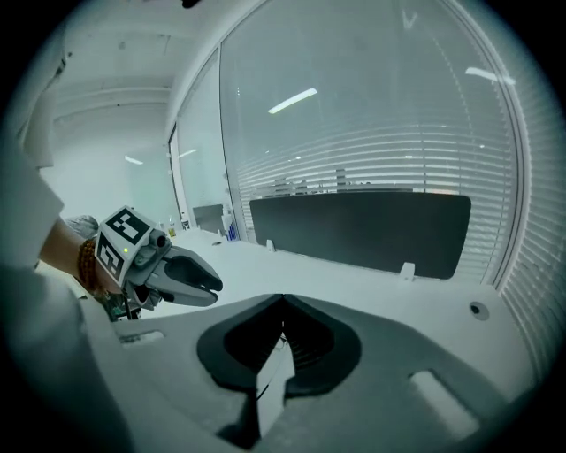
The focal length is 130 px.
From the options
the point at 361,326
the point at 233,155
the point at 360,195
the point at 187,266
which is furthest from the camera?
the point at 233,155

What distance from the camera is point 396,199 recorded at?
285 millimetres

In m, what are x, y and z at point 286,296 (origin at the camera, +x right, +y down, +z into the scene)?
(0.001, 0.057, 0.100)

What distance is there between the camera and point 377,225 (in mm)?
334

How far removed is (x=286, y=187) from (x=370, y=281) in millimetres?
450

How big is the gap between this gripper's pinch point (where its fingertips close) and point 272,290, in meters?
0.308

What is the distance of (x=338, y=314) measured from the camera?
0.227ft

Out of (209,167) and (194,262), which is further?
(209,167)

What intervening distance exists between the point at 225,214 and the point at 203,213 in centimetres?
45.9

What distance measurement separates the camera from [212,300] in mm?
169

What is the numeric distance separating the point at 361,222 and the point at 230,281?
1.562ft

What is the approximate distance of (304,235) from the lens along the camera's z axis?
1.660 feet

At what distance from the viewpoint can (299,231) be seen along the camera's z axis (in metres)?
0.515

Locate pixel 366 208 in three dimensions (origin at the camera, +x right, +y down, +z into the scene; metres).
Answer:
(0.230, -0.050, 0.341)

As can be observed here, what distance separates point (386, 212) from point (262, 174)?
51.8cm

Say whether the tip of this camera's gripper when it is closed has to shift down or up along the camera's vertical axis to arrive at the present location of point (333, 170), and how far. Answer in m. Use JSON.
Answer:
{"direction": "up", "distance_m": 0.236}

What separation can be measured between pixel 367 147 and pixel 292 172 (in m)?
0.279

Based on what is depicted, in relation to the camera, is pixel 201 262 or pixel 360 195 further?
pixel 360 195

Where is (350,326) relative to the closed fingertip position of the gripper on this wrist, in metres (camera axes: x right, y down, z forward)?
(0.041, -0.001, -0.051)

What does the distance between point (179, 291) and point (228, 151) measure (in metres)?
0.803

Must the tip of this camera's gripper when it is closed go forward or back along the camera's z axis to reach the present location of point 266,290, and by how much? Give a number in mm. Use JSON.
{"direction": "forward", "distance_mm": 274}

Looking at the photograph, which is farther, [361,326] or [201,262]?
[201,262]

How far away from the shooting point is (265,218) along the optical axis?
0.615 metres

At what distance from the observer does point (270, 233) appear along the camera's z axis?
0.626 m

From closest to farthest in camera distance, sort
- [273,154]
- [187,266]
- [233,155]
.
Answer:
[187,266] < [273,154] < [233,155]

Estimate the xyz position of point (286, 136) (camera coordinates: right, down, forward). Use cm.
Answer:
(0.4, -35.1, 46.6)

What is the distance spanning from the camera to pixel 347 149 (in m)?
0.359
